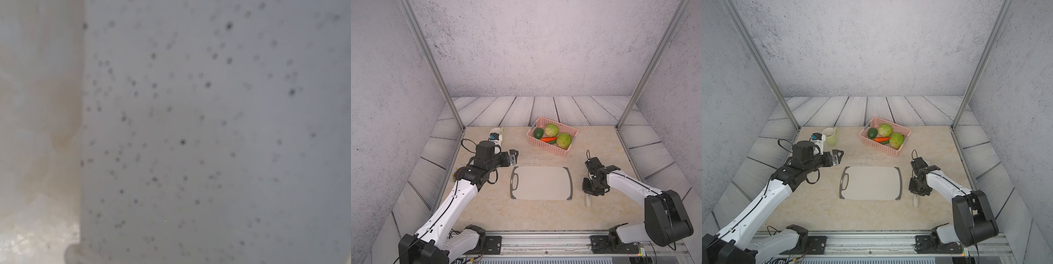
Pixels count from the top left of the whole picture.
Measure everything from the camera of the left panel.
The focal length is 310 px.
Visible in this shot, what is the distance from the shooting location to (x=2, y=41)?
81mm

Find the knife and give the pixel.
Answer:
(240, 76)

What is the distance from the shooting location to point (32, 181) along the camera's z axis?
0.309 feet

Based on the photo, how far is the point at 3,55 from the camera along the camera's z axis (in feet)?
0.27

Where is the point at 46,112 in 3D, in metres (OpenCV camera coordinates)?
(-0.039, -0.005, 0.089)

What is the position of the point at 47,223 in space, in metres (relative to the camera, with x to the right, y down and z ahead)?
(-0.044, 0.030, 0.099)

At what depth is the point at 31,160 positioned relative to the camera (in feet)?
0.30

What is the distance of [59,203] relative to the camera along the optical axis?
0.10 metres

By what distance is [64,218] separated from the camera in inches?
3.92

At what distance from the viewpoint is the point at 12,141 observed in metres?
0.09

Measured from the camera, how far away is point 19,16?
0.08 m
